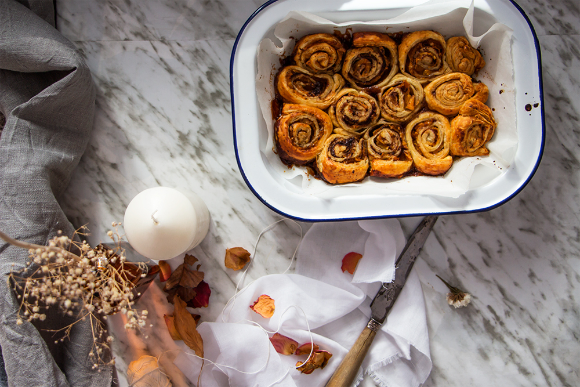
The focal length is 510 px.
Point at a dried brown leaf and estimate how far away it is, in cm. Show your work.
Position in the image: (187, 327)
Edge pixels: (174, 297), (200, 357)
Apparent size = √((200 − 174)² + (357 − 297)²) = 65 px
Actual size ≈ 7.1 cm
Distance from the camera = focal length × actual size / apparent size = 510 × 7.1 / 65 = 55.7 cm
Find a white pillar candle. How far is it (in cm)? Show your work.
Position in the image: (165, 222)
Edge pixels: (124, 228), (209, 216)
Apparent size = √((209 − 124)² + (228 − 216)²) = 86 px
Actual size ≈ 8.2 cm
Distance from the camera = focal length × actual size / apparent size = 510 × 8.2 / 86 = 48.6 cm
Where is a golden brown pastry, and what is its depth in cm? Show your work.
Position in the image: (308, 87)
Edge pixels: (276, 82), (338, 91)
Apparent size = √((338 − 276)² + (91 − 82)²) = 63 px
Actual size ≈ 6.5 cm
Distance from the camera = focal length × actual size / apparent size = 510 × 6.5 / 63 = 52.6 cm
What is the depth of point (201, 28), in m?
0.570
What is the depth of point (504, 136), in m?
0.498
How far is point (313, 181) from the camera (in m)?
0.519
